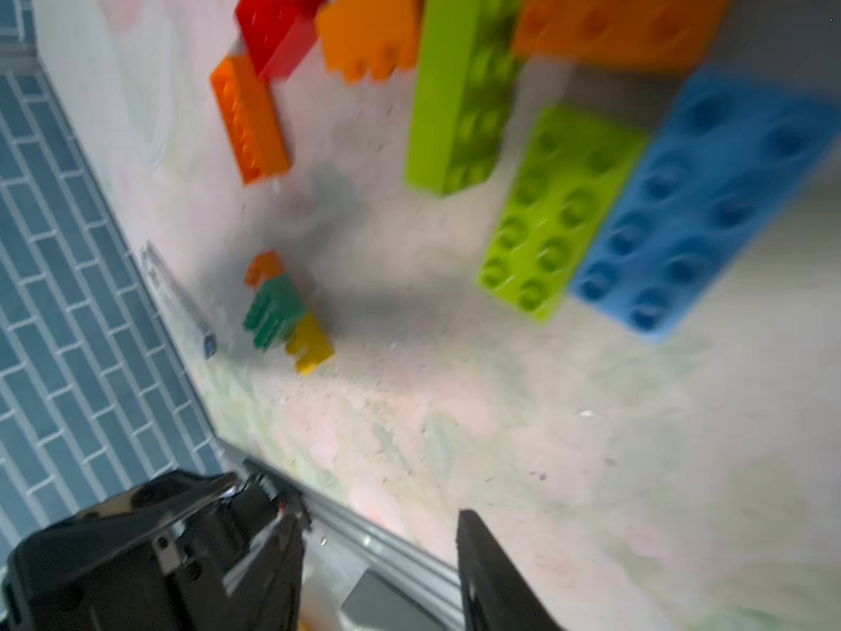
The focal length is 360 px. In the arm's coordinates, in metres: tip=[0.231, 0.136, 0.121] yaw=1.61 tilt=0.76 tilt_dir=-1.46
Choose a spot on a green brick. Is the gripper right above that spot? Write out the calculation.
Green brick: at (585, 152)
Spot straight below the gripper: (542, 345)
Error right in the image ≈ 0.004 m
Error up in the image ≈ 0.079 m
Image right, in the arm's axes = (cos(yaw), sin(yaw)) = (cos(1.61), sin(1.61)) = (-0.039, 0.999)
Image up, in the arm's axes = (-sin(yaw), cos(yaw)) = (-0.999, -0.039)
Move = error right * image right + error up * image up = 0.004 * (-0.039, 0.999) + 0.079 * (-0.999, -0.039) = (-0.079, 0.001) m
Goal = tip + move = (0.231, 0.136) + (-0.079, 0.001) = (0.152, 0.137) m
Distance to move = sqrt((-0.079)^2 + 0.001^2) = 0.079 m
Lined up (within 0.02 m)? 0.079 >= 0.02, so no
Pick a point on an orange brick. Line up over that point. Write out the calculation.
Orange brick: at (242, 92)
Spot straight below the gripper: (542, 345)
Error right in the image ≈ -0.190 m
Error up in the image ≈ 0.096 m
Image right, in the arm's axes = (cos(yaw), sin(yaw)) = (cos(1.61), sin(1.61)) = (-0.039, 0.999)
Image up, in the arm's axes = (-sin(yaw), cos(yaw)) = (-0.999, -0.039)
Move = error right * image right + error up * image up = -0.190 * (-0.039, 0.999) + 0.096 * (-0.999, -0.039) = (-0.088, -0.194) m
Goal = tip + move = (0.231, 0.136) + (-0.088, -0.194) = (0.143, -0.058) m
Distance to move = sqrt((-0.088)^2 + (-0.194)^2) = 0.213 m
Lined up before moving (within 0.02 m)? 0.213 >= 0.02, so no
